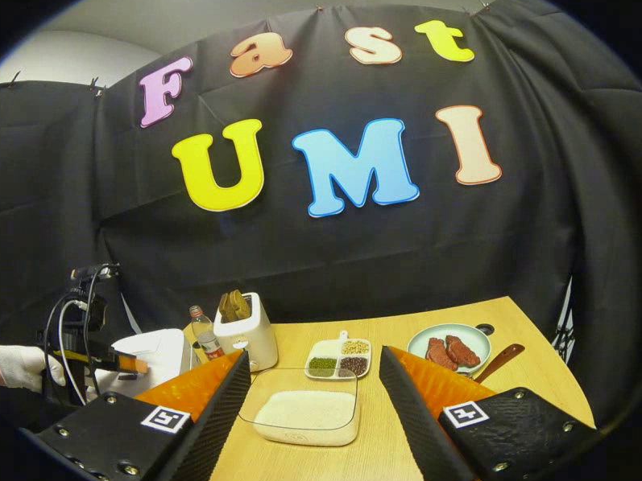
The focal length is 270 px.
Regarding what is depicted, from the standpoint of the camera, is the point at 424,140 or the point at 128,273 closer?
the point at 424,140

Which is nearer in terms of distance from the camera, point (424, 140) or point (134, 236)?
point (424, 140)

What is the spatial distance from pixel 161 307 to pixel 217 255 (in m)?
0.416

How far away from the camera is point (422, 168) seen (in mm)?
737

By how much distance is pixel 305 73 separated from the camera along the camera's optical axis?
0.697 m

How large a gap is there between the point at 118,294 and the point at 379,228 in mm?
1123

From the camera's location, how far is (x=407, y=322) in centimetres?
68.4

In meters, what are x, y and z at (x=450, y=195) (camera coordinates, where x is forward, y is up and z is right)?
(0.739, 0.162, 0.410)

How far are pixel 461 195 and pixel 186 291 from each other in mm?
1066

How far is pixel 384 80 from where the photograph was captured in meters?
0.682

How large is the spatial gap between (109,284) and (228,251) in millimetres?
638

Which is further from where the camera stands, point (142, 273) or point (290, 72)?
point (142, 273)

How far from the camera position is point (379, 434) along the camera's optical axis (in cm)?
32.7

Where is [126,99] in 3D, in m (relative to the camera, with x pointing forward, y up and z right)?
(0.757, 0.748, -0.878)

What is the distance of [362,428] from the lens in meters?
0.351

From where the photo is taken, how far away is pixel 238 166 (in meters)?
0.791

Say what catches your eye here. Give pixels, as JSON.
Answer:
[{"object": "clear rice container", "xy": [306, 417]}, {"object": "cooker", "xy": [157, 351]}]

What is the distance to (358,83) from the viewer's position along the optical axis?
693 millimetres
